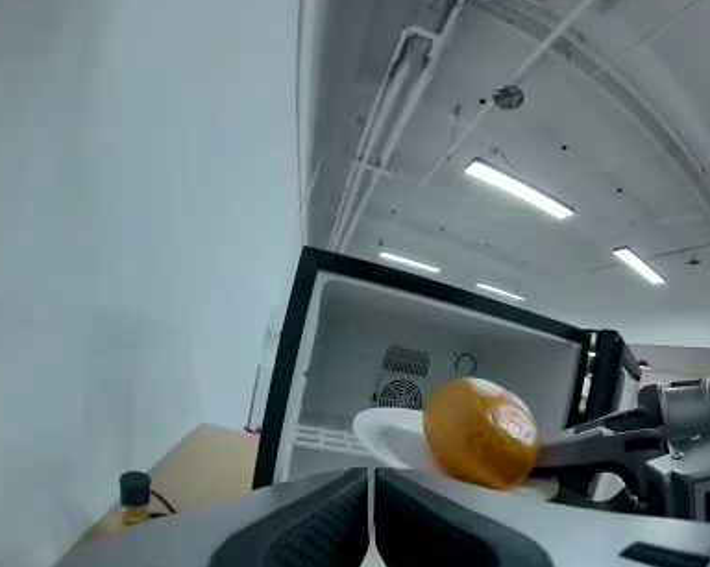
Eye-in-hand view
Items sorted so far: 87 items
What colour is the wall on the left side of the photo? White or pale blue-grey
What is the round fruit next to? A white plate
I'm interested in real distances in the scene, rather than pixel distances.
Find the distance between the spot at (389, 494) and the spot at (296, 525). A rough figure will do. 40mm
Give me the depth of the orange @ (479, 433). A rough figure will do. 126mm
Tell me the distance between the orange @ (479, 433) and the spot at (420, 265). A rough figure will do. 5346mm
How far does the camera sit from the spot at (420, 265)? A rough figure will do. 5320mm
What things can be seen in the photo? There is an orange fruit, a white plate, an open fridge-like box with a black frame, a small bottle with a dark cap, gripper jaws, part of a robot arm, ceiling lights and pipes.
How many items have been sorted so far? So far, 87 items have been sorted.
